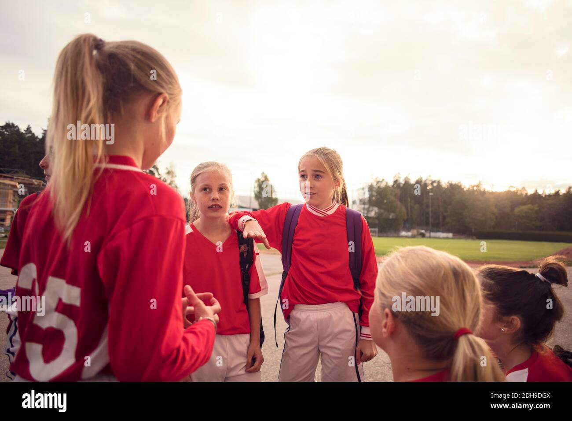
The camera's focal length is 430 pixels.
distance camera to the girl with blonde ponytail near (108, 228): 0.732 meters
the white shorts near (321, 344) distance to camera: 1.650 meters
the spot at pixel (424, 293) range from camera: 0.986 meters
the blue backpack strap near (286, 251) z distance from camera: 1.782 meters
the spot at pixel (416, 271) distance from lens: 1.017 meters
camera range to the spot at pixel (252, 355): 1.499 meters
